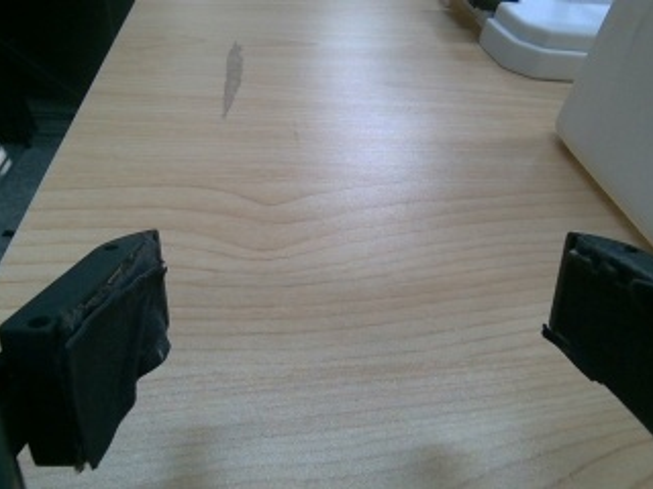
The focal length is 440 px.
**Which one is closer up, the spot at pixel [172, 235] or the spot at pixel [537, 29]?**
The spot at pixel [172, 235].

**Which one is closer up, the spot at pixel [445, 282] or the spot at pixel [547, 402]?**
The spot at pixel [547, 402].

**Which one is closer up, the spot at pixel [543, 426] or the spot at pixel [623, 106]?**
The spot at pixel [543, 426].

**the depth at the spot at pixel [454, 292]?**
0.156 m.

**From the spot at pixel [547, 402], how far is the spot at pixel [445, 282]?**
0.049 m.

